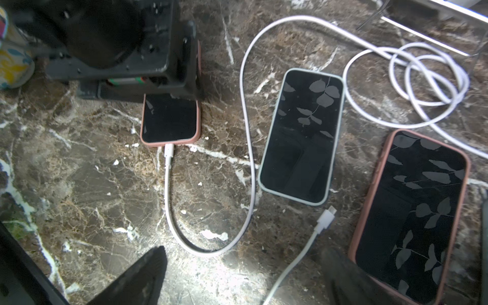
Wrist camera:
Prompt: Give an estimate of the overall length of the phone at column 295, row 168.
A: 1.3 inches
B: 2.8 inches
C: 5.8 inches
D: 0.6 inches
Response: C

Prompt: How wide is the phone at column 295, row 168, for grasping purposes?
A: 2.9 inches
B: 1.9 inches
C: 4.3 inches
D: 1.3 inches
Response: A

Prompt: what depth is the phone at column 295, row 168 at
A: 11.5 inches
B: 7.2 inches
C: 2.9 inches
D: 4.6 inches
Response: B

